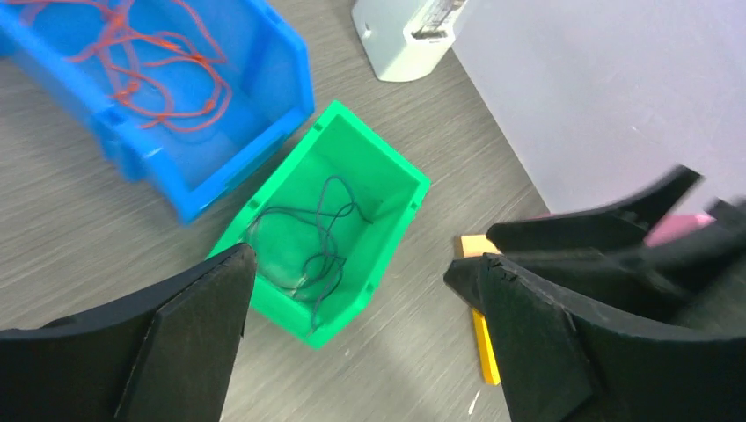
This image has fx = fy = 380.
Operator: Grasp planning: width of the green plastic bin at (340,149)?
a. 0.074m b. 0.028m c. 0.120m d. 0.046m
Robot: c. 0.120m
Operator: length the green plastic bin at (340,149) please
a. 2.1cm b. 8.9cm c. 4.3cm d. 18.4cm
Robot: d. 18.4cm
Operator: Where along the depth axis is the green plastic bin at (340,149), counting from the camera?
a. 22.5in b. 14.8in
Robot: b. 14.8in
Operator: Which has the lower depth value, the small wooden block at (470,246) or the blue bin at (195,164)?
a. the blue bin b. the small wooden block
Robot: a. the blue bin
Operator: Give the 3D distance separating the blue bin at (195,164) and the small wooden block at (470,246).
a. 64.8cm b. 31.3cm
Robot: b. 31.3cm
